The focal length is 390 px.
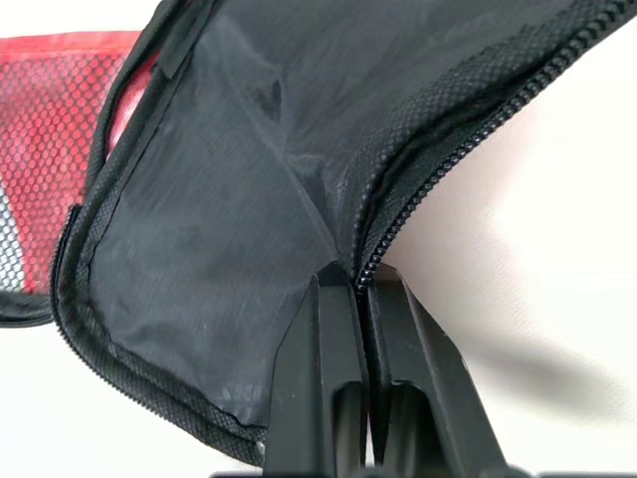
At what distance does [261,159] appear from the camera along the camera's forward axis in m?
0.134

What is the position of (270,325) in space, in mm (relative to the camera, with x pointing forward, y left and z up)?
(114, 13, -25)

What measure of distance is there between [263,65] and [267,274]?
0.252 feet

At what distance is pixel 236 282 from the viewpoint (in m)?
0.124

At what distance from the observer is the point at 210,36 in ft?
0.486

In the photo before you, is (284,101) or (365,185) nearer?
(365,185)

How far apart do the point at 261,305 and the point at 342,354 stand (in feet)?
0.190

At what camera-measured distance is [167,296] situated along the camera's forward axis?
0.132 m

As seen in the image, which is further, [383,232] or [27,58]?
[27,58]

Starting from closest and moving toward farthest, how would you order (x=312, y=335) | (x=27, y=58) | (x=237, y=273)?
(x=312, y=335), (x=237, y=273), (x=27, y=58)

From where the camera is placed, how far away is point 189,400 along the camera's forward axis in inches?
4.61

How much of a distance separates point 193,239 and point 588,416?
0.134 meters

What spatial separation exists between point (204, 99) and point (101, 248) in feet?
0.226

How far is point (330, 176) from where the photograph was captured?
0.109m

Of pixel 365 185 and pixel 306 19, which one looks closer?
pixel 365 185

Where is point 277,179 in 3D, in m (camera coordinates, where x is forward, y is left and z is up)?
(0.129, 0.012, 0.020)

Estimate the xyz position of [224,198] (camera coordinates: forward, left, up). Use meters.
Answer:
(0.135, 0.031, 0.014)

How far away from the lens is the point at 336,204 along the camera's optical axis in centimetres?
9.8

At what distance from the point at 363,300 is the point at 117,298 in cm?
10.1

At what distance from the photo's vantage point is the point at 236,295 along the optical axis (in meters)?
0.123

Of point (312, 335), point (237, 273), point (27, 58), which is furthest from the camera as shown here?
point (27, 58)

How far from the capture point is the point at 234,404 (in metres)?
0.112

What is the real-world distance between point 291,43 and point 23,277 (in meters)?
0.154
